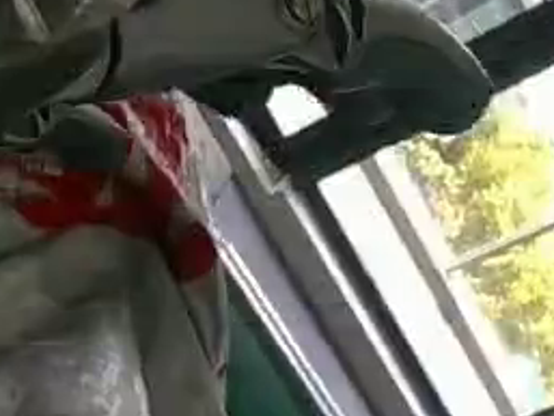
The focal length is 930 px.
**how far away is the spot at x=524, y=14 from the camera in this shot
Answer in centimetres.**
The spot at x=524, y=14 sits about 211 centimetres away.

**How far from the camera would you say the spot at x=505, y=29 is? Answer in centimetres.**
About 213 centimetres from the camera.

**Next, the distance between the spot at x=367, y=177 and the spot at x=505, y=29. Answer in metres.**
Straight line: 0.50 metres.

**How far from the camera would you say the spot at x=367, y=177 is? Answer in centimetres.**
About 240 centimetres from the camera.

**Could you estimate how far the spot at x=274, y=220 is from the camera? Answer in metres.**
Its depth is about 2.27 metres.

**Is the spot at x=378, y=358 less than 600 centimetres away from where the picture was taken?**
Yes

